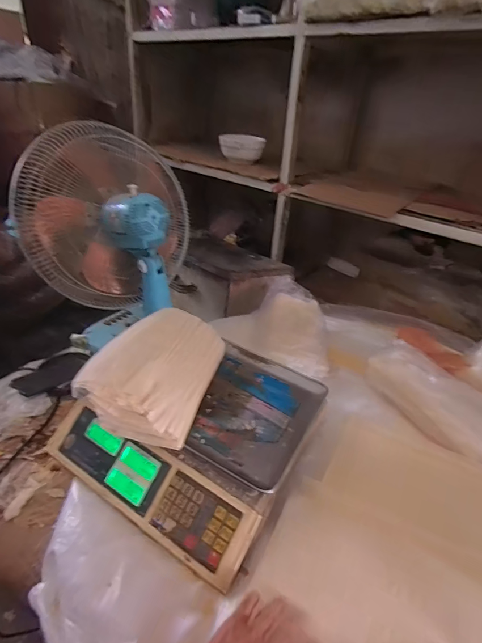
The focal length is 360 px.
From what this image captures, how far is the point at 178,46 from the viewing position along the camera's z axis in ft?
4.236

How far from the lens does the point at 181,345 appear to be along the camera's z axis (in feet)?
1.857

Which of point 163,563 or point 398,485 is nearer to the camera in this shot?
point 163,563

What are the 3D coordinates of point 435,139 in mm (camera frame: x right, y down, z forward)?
(624, -584, 1144)

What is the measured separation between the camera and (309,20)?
0.812 metres

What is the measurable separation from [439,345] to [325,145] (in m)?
0.803

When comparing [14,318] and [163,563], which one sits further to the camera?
[14,318]

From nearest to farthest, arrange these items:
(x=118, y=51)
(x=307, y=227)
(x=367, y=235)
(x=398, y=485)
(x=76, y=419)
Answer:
(x=398, y=485) < (x=76, y=419) < (x=367, y=235) < (x=307, y=227) < (x=118, y=51)

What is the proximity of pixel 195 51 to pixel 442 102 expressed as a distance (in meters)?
0.884

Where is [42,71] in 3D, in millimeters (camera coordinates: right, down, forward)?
(-848, -1068, 1523)

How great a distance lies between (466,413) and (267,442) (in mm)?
330

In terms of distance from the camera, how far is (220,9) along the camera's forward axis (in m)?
1.311

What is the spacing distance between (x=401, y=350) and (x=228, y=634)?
582mm

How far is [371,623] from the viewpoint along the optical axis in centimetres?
37.6

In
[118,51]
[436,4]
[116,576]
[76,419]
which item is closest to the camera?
[116,576]

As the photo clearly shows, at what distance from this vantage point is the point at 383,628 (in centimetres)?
37.4

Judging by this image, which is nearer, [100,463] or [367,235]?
[100,463]

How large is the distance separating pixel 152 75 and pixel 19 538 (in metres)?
1.479

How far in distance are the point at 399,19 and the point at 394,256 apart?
1.029m

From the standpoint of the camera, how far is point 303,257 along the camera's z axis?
4.911ft

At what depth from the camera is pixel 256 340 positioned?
2.550 ft

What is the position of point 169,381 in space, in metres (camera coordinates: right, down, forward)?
(-0.099, 0.084, 0.499)

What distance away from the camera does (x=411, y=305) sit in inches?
46.29
